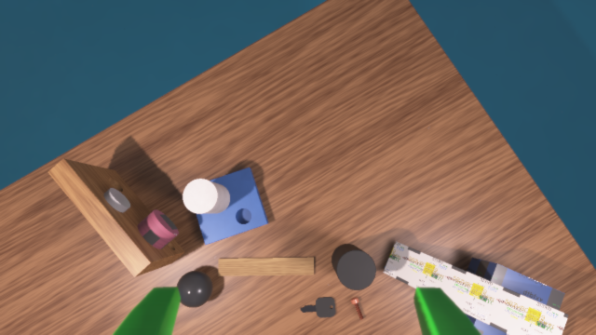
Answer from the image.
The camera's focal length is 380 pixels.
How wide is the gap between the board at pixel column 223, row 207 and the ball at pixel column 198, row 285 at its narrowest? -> 1.2 inches
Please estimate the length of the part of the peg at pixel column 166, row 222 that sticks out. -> 0.9 inches
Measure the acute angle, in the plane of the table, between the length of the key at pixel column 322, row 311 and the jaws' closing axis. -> 4°
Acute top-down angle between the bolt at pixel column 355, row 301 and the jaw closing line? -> 69°
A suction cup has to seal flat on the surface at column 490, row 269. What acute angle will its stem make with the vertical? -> 89°
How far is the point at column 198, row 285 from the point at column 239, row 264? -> 2.2 inches
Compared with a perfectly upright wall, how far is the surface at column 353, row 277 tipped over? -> 90°
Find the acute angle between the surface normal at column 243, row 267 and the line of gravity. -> 0°
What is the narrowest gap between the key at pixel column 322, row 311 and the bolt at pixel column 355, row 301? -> 0.8 inches
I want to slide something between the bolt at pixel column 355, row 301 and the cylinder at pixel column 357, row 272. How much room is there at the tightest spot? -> 1.0 inches
